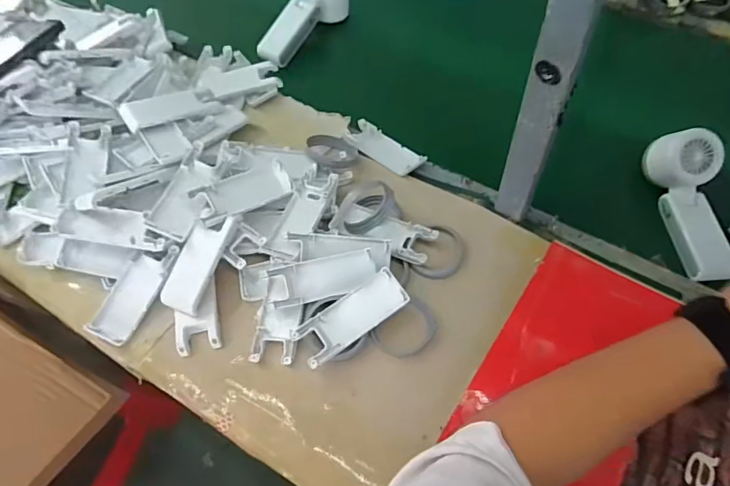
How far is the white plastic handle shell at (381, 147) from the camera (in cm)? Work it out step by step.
Endpoints: (357, 122), (423, 164)
True size ≈ 9.3 cm
Size in pixels = sqrt((423 - 357)^2 + (164 - 122)^2) = 78 px
Focal length ≈ 460 px
Distance = focal length * true size / size in pixels = 460 * 9.3 / 78 = 54.8 cm
